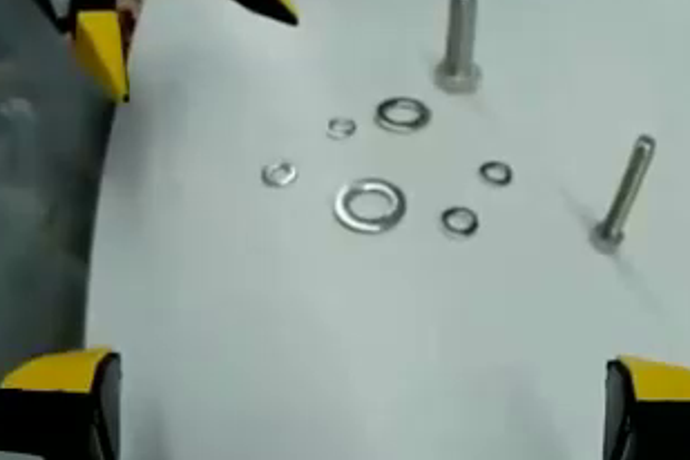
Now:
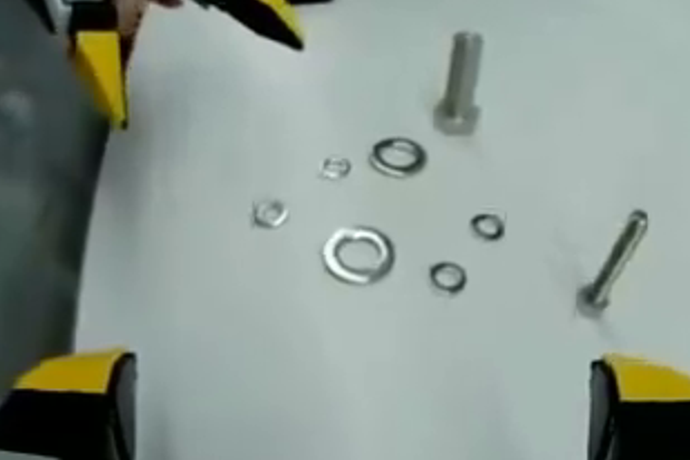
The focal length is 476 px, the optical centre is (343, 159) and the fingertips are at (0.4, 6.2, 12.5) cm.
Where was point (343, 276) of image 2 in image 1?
[355, 226]
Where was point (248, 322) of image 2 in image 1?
[261, 278]
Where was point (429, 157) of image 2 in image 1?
[433, 113]
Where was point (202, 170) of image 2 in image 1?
[207, 141]
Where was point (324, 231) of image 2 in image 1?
[334, 185]
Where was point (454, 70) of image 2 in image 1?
[452, 31]
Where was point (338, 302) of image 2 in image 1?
[351, 251]
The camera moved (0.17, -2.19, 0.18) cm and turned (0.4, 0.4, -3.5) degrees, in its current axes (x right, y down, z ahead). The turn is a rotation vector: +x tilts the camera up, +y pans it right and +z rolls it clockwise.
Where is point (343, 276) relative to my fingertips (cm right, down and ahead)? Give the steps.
Same point in image 1: (355, 226)
Lens distortion: small
Corrected for the turn = (355, 226) rotated by (-0.4, -0.4, 3.5) degrees = (347, 230)
Disparity in y = 230 − 276 = -46 px
Pixels from centre = 230 − 159 = 71 px
Depth = (focal length × move down − pixels from centre × move ahead) / disparity = (476 × (-2.19) − 71 × 0.18) / (-46) = (-1042.44 − 12.78) / (-46) = -1055.22 / (-46) = 22.9 cm
Right of the camera ≈ 0.0 cm
Down from the camera ≈ 5.8 cm
Offset = (right, down, depth) − fingertips = (0.0, 5.8, 22.9) − (0.4, 6.2, 12.5) = (-0.4, -0.4, 10.4) cm
If I closed now, would that point be between the fingertips? no
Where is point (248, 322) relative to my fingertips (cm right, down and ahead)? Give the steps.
Same point in image 1: (261, 278)
Lens distortion: too large to triangulate
Estimated depth ≈ 20.1 cm
Right of the camera ≈ -4.2 cm
Down from the camera ≈ 7.3 cm
Offset = (right, down, depth) − fingertips = (-4.2, 7.3, 20.1) − (0.4, 6.2, 12.5) = (-4.6, 1.1, 7.6) cm
If I closed now, would that point be between the fingertips? no
